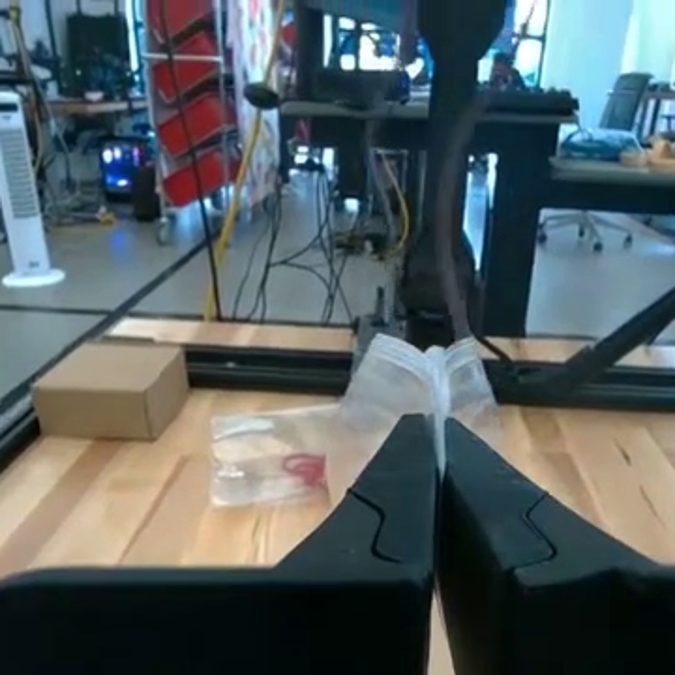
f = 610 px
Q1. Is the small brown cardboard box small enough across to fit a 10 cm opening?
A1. No.

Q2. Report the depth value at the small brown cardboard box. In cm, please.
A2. Approx. 54.2 cm.

